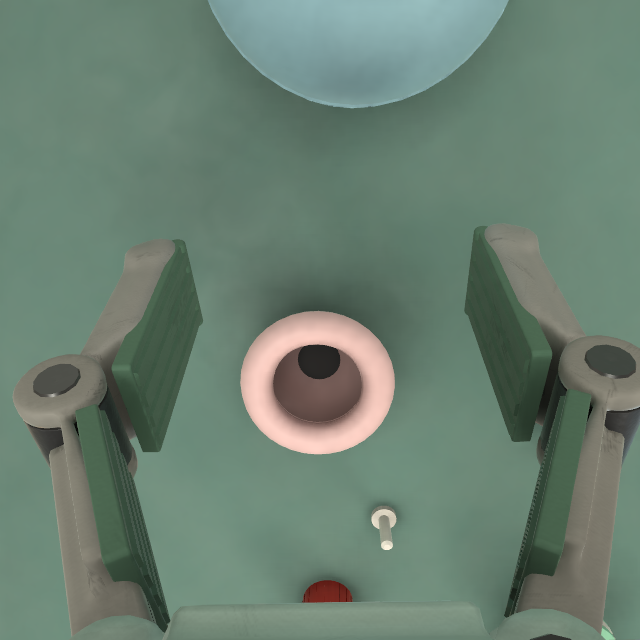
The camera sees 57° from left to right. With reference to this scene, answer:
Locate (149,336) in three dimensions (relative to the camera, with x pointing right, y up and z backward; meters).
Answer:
(-0.033, -0.003, -0.113)

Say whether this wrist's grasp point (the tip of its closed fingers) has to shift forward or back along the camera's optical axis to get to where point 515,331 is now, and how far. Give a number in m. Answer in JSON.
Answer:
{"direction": "back", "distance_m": 0.028}

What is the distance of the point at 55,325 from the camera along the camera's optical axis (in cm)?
29.7

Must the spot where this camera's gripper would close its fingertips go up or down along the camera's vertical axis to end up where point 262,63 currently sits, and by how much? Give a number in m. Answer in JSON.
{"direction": "up", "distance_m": 0.064}

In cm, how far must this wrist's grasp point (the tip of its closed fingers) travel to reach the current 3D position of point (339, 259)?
14.7

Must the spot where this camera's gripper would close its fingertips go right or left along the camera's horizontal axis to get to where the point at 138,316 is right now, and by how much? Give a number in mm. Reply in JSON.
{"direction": "left", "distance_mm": 38}

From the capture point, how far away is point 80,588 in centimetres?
8.0

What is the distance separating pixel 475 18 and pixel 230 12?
0.192 feet

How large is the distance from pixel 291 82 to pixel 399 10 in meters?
0.043

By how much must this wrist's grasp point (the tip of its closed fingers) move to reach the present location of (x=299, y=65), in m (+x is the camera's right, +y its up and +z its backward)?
(-0.008, 0.058, -0.009)

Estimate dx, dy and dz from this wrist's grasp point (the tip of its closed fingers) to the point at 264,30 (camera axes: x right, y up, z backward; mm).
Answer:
(-16, 63, -3)

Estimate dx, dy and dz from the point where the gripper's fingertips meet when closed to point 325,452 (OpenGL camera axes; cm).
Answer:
(0.0, -6.3, -12.0)

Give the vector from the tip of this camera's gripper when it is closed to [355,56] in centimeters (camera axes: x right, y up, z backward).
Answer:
(0.6, 5.6, -0.1)

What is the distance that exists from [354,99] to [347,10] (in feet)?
0.126

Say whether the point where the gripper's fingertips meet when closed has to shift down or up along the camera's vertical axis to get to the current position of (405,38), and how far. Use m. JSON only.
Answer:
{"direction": "up", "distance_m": 0.058}

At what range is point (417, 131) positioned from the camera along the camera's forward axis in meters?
0.262

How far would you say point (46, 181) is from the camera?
273 mm

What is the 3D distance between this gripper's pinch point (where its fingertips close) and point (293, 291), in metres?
0.152

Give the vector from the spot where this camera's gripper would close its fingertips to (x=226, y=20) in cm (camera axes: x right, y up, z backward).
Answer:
(-2.6, 7.0, -1.2)

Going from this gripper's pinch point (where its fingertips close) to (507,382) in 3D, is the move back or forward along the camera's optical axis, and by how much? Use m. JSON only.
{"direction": "back", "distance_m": 0.022}
